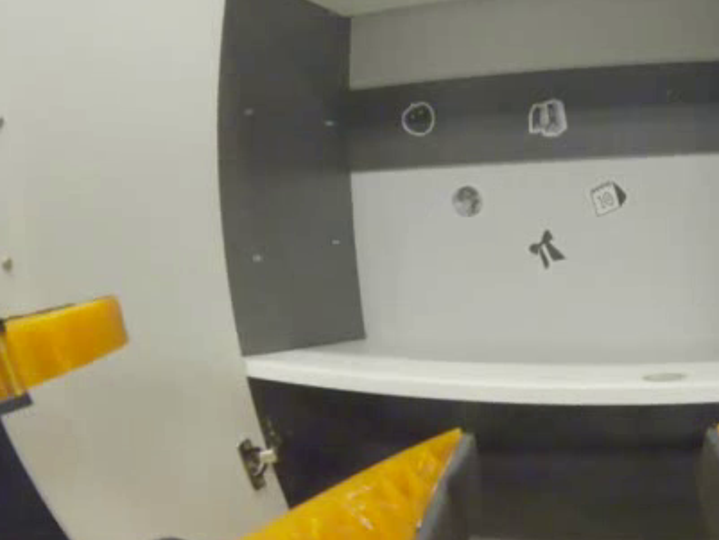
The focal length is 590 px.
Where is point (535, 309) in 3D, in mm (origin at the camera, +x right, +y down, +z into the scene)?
(158, 42, 504)

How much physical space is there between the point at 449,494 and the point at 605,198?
0.405 meters

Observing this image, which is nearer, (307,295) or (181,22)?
(181,22)

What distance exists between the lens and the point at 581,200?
466mm

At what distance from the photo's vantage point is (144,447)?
35.6cm

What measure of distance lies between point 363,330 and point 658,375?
327 millimetres

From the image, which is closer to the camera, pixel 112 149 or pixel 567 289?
pixel 112 149

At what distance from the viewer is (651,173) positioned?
432mm

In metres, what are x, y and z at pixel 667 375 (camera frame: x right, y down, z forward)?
(0.182, 0.078, 0.309)

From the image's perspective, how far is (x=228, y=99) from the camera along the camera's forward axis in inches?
16.69

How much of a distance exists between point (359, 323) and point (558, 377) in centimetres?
27.6

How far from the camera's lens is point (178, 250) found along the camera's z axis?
391mm

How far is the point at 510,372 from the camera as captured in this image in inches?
14.67

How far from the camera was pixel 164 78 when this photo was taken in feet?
1.197

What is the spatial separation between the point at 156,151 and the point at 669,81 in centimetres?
41.2

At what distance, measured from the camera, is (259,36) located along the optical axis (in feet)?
1.447

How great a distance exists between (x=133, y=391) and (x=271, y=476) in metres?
0.156

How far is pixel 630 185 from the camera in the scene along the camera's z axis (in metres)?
0.443

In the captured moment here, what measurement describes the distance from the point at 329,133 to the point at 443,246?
16.4 centimetres

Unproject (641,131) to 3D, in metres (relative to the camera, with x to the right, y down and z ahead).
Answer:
(0.234, -0.134, 0.430)
